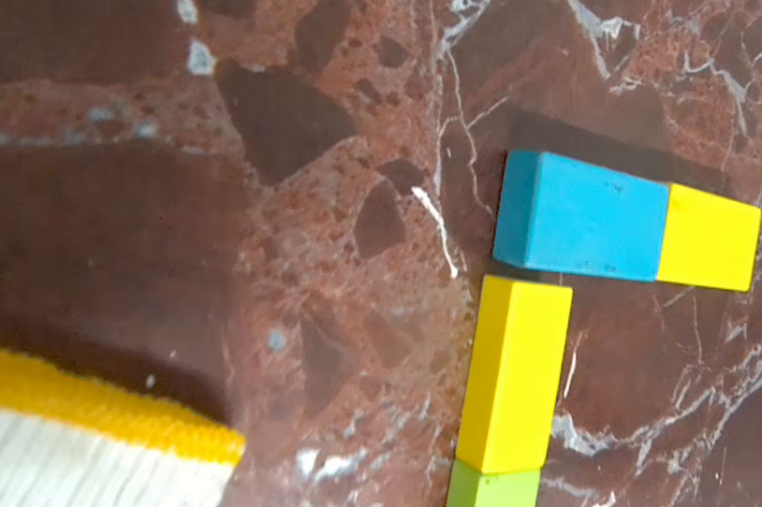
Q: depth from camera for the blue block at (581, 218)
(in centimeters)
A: around 17.9 cm
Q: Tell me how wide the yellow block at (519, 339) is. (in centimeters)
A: around 2.7 cm
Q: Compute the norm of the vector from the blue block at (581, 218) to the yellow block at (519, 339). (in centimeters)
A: around 3.7 cm
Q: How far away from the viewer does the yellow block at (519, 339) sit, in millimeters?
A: around 173 mm
